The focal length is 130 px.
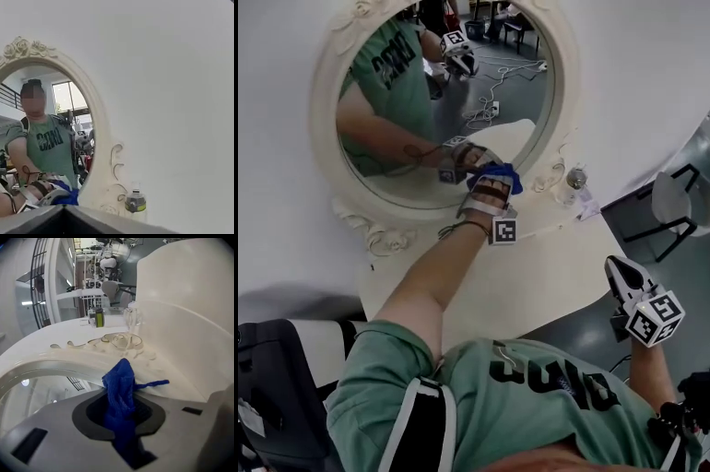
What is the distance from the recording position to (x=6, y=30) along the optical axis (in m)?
0.37

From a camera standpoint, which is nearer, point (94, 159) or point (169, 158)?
point (94, 159)

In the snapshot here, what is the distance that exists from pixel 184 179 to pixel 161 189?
0.326 ft

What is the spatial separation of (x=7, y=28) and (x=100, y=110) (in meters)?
0.49

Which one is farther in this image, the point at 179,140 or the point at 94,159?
the point at 179,140

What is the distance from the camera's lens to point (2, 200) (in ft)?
0.69

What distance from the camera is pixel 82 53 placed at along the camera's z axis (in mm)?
426

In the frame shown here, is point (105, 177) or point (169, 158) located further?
point (169, 158)

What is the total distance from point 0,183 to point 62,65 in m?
0.51

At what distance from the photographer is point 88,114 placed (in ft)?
1.35

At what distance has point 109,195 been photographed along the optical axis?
396mm

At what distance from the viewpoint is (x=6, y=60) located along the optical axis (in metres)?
0.36

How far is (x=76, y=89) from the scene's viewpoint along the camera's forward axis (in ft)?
1.39

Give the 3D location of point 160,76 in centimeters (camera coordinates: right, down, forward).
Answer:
(15.3, -13.7, 48.7)

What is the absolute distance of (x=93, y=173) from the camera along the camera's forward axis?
385 millimetres

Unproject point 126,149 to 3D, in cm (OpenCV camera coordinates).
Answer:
(3.1, 10.1, 42.4)

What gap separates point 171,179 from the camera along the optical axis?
1.502 feet

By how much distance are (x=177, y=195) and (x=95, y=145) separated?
14.13 inches

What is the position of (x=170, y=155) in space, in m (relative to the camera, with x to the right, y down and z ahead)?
(0.186, 0.123, 0.465)

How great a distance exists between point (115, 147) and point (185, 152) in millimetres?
261

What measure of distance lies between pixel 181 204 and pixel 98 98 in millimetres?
497
